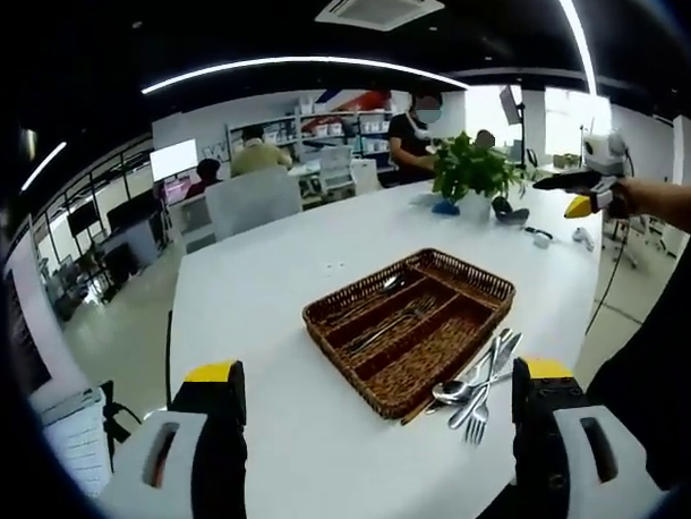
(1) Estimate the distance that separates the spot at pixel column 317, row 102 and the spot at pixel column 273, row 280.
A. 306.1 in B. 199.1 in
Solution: B
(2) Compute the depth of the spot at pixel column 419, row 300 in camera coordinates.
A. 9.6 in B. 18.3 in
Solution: B
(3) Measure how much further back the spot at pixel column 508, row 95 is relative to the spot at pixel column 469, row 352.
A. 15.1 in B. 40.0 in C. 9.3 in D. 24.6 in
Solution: B
